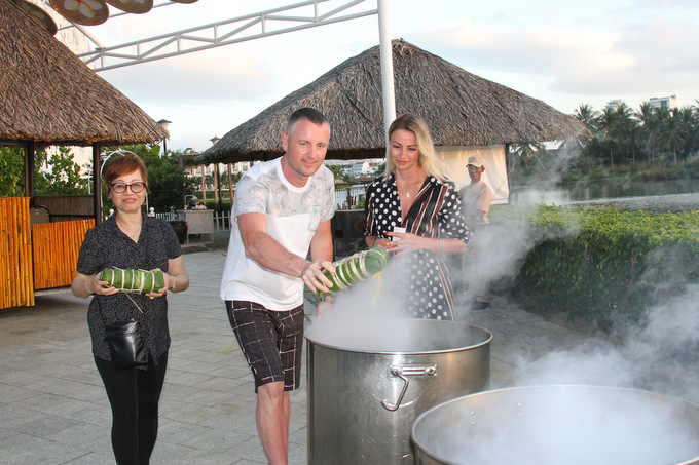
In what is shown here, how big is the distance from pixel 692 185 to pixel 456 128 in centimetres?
732

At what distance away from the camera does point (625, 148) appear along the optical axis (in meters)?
16.6

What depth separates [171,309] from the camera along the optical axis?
26.2 ft

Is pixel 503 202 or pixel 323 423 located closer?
pixel 323 423

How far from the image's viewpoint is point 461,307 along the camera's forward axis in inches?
272

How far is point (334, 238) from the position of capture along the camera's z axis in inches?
499

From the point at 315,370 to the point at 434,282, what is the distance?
1.02 metres

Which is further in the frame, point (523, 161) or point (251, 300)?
point (523, 161)

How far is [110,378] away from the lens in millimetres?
2662

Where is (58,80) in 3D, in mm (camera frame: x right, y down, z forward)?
(-3718, -1941, 7840)

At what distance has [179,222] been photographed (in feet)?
56.1

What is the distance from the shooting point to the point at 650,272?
188 inches

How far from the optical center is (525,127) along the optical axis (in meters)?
11.6

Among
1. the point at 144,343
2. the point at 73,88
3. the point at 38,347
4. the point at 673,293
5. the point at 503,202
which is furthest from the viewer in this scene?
the point at 503,202

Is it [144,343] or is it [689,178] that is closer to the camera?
[144,343]

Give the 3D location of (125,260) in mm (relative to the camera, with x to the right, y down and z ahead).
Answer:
(-1013, 126, 2785)

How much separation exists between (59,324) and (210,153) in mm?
7364

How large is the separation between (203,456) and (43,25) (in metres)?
8.48

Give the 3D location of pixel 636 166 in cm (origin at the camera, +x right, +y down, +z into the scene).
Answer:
(657, -150, 1405)

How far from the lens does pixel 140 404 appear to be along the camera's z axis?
9.30 feet

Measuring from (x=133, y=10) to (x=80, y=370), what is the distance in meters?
5.20

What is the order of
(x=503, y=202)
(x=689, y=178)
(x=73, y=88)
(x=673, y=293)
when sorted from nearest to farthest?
(x=673, y=293), (x=73, y=88), (x=503, y=202), (x=689, y=178)

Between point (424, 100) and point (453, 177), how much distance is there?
156 cm
